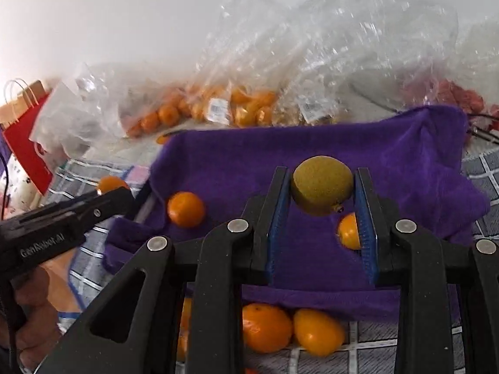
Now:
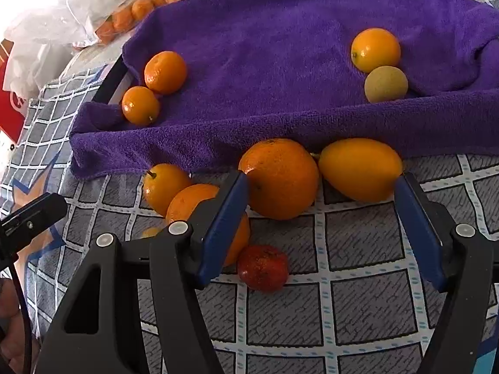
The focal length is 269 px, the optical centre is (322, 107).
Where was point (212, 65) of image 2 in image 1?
[227, 210]
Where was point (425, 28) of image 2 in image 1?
[414, 194]
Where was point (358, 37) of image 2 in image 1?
[344, 220]
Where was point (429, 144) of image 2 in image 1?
[383, 316]
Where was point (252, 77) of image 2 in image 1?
hidden
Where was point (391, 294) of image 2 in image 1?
out of view
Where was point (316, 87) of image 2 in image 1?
[307, 253]
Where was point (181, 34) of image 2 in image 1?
[202, 163]
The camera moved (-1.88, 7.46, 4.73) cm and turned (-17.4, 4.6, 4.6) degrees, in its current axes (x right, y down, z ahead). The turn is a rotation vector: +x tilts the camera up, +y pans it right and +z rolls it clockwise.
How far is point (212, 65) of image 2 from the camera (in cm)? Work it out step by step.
Match in image 1: (227, 210)
Lens distortion: too large to triangulate
Depth ~ 22.6 cm
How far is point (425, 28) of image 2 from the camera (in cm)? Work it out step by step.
Match in image 1: (414, 194)
Lens distortion: too large to triangulate
Depth ~ 22.0 cm
